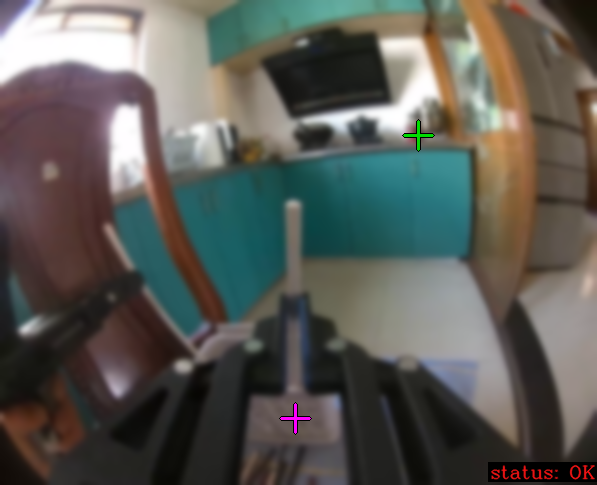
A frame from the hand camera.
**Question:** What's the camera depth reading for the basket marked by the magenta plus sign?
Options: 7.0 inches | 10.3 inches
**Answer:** 7.0 inches

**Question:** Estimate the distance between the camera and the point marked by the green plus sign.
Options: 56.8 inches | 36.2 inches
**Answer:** 56.8 inches

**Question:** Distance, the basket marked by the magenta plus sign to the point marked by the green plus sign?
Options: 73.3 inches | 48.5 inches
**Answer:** 73.3 inches

